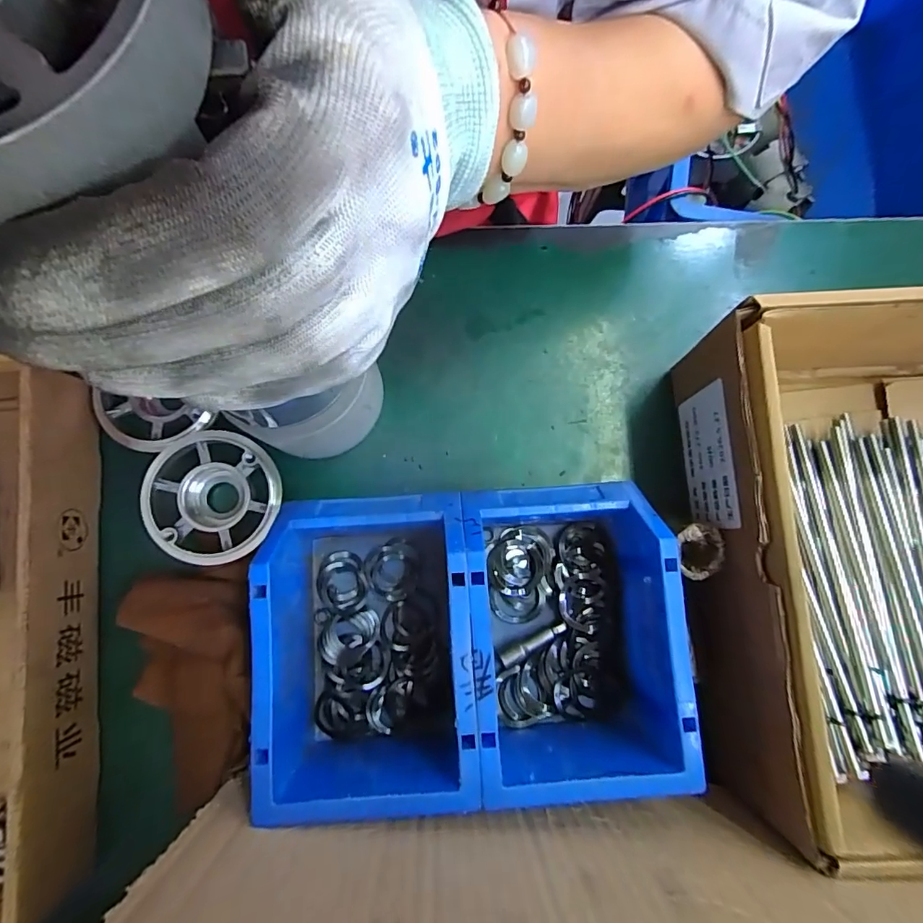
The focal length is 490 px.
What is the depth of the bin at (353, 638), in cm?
27.2
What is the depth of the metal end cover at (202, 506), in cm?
30.5
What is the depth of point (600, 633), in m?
0.240
